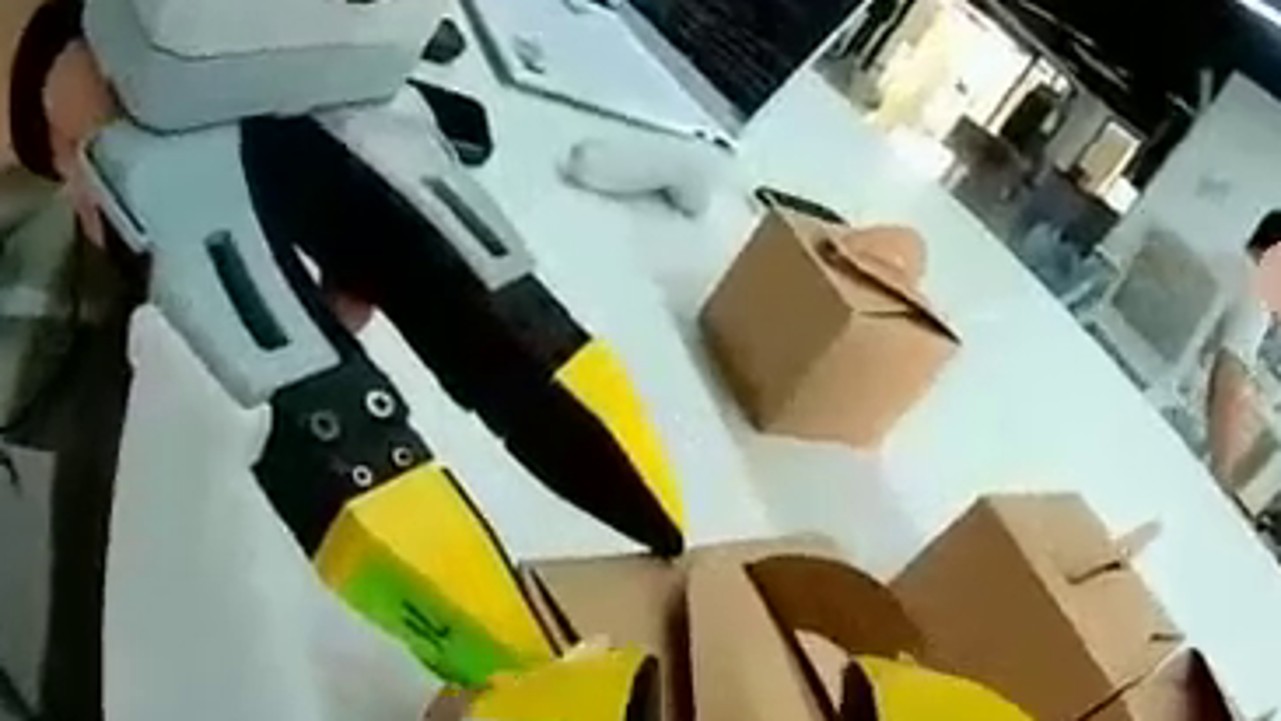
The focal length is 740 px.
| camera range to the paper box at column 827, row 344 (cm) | 34.8 |
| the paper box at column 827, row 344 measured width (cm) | 13.9 |
